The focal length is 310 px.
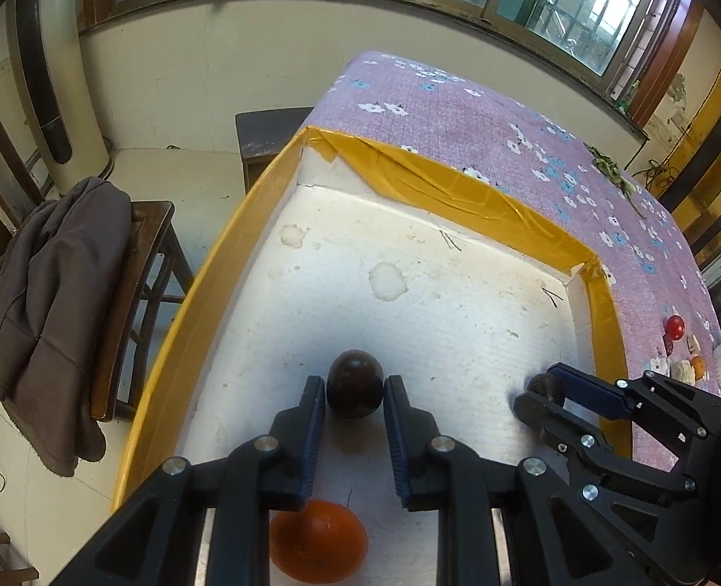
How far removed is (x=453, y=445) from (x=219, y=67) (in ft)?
4.730

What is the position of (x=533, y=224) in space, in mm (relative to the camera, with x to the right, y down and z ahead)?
(118, -47, 181)

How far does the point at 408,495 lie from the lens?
0.200ft

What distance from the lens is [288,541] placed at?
72 mm

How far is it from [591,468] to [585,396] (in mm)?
59

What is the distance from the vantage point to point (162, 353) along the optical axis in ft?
0.261

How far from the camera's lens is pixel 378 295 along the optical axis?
159 mm

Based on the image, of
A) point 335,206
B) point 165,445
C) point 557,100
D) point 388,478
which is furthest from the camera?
point 557,100

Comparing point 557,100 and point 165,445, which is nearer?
point 165,445

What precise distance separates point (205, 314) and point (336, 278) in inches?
2.82

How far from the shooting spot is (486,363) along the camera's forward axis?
0.155m

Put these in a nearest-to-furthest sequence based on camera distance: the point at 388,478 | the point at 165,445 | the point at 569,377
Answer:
the point at 165,445 < the point at 388,478 < the point at 569,377

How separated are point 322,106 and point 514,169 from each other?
0.214 m

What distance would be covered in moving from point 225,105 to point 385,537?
1505 millimetres

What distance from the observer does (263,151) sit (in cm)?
66.7

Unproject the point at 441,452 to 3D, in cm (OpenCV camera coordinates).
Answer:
(2.2, 4.2, 7.1)

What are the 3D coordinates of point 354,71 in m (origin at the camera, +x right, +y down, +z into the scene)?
(-0.006, -0.312, 0.350)

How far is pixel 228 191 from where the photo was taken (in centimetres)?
121.7

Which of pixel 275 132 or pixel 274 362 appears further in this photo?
pixel 275 132

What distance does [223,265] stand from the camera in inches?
4.36

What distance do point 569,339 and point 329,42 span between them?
3.947ft

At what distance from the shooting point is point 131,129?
1140 mm
